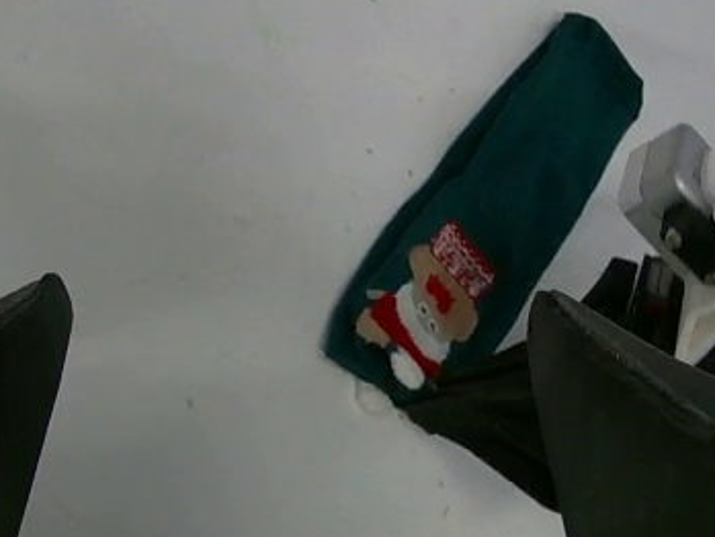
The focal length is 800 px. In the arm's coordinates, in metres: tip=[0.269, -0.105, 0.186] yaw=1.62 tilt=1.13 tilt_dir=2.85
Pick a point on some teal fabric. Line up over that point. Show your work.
Teal fabric: at (511, 183)
Where the gripper would land: (41, 310)
Error right in the picture ≈ 0.230 m
Error up in the picture ≈ 0.070 m
Picture right, in the arm's axes = (cos(yaw), sin(yaw)) = (cos(1.62), sin(1.62)) = (-0.049, 0.999)
Picture up, in the arm's axes = (-sin(yaw), cos(yaw)) = (-0.999, -0.049)
Move = error right × picture right + error up × picture up = 0.230 × (-0.049, 0.999) + 0.070 × (-0.999, -0.049) = (-0.081, 0.226) m
New position = tip + move = (0.269, -0.105) + (-0.081, 0.226) = (0.188, 0.121) m
Length of the move = √((-0.081)² + 0.226²) = 0.240 m
Already lined up (within 0.02 m)? 0.240 ≥ 0.02, so no
